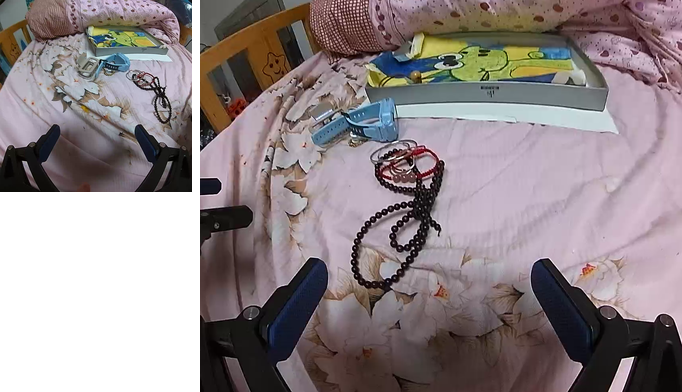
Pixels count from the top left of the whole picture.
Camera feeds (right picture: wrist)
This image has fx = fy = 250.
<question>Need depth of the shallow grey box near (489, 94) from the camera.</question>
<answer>~29.2 cm</answer>
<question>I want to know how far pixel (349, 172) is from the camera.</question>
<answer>~24.9 cm</answer>
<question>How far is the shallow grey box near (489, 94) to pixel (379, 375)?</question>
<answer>~31.4 cm</answer>
